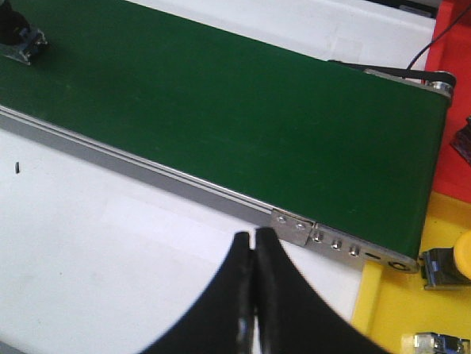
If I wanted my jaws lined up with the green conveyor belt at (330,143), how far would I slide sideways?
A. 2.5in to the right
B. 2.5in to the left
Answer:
A.
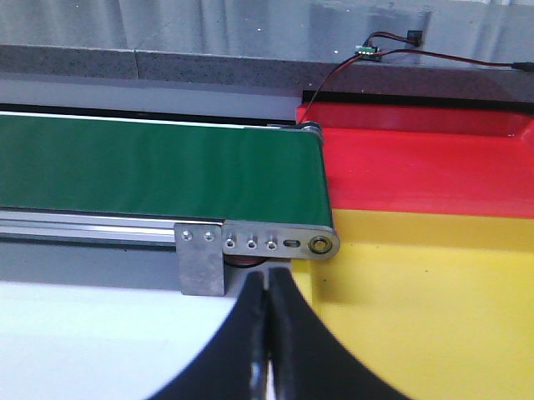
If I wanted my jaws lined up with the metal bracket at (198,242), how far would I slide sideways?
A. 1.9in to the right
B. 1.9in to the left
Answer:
B.
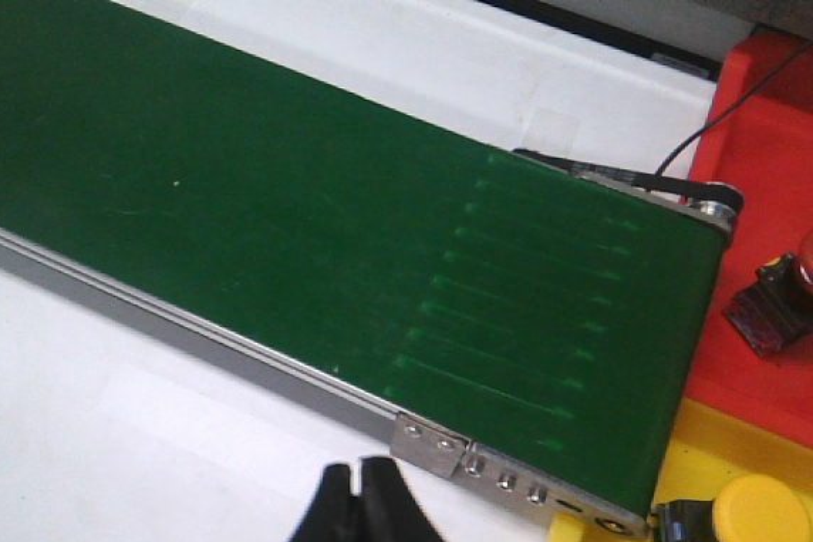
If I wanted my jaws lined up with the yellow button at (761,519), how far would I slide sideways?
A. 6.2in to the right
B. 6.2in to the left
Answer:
A.
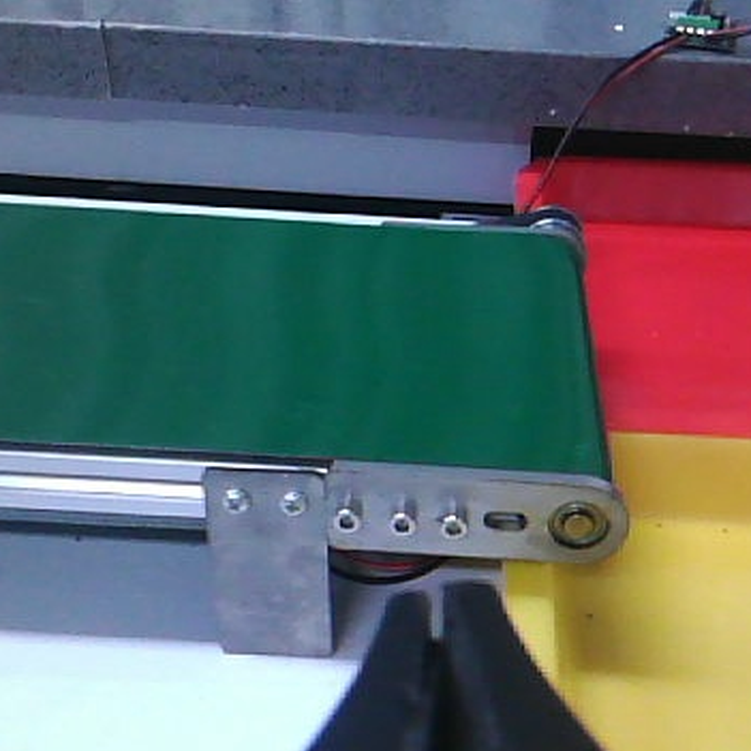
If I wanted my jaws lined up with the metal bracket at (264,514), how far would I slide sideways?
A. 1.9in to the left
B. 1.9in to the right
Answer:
A.
